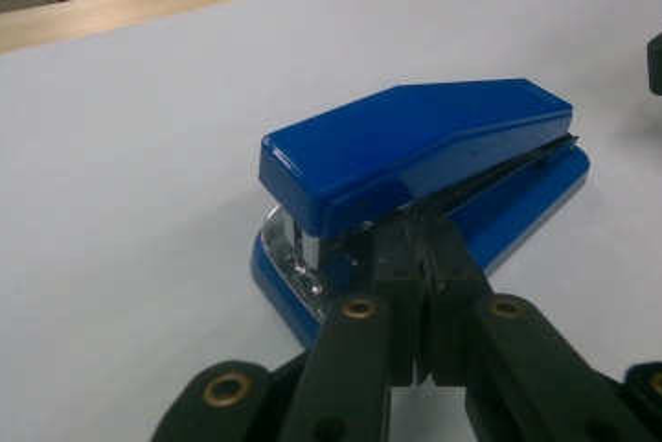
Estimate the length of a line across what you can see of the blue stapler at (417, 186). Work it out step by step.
True span ≈ 11.1 cm
Opposite edges: (255, 254), (569, 124)
Apparent span = √((569 − 255)² + (254 − 124)²) = 340 px
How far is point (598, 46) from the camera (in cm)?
24.6
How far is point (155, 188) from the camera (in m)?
0.15
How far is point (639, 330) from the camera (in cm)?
12.6
